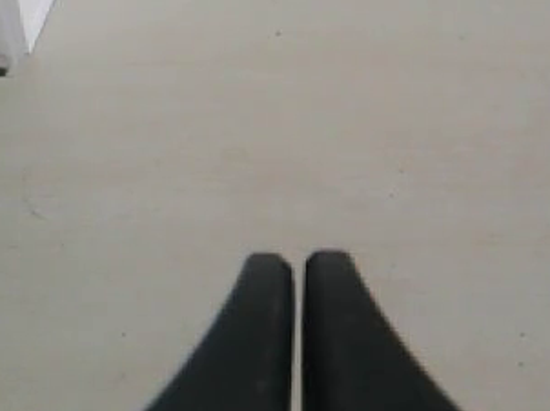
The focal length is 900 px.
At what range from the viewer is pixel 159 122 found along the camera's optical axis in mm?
438

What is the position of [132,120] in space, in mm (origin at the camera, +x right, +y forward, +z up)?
(-70, 440, 41)

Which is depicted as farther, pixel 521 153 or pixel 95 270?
pixel 521 153

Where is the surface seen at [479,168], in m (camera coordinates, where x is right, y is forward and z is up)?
(0.093, 0.405, 0.017)

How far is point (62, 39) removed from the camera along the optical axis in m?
0.50

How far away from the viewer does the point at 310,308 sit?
103mm

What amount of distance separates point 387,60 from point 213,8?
0.372 ft

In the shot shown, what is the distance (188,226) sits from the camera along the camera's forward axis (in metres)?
0.39

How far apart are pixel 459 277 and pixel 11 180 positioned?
0.661ft

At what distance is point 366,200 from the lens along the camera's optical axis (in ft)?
1.29

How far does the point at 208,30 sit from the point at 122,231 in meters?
0.16

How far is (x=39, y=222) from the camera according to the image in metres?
0.39

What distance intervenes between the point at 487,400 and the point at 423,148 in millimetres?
135

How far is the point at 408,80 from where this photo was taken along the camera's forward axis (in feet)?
1.50

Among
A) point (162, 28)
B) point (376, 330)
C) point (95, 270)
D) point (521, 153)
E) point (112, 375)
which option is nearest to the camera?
point (376, 330)

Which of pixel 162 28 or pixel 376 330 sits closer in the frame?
pixel 376 330

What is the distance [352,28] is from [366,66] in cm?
3.8

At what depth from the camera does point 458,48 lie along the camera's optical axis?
1.571 ft

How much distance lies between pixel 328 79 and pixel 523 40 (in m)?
0.11

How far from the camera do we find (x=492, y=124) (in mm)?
429

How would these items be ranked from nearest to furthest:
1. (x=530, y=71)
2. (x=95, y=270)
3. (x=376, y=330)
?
(x=376, y=330), (x=95, y=270), (x=530, y=71)

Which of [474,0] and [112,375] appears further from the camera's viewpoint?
[474,0]

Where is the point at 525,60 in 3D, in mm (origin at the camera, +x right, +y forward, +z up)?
(133, 466, 76)
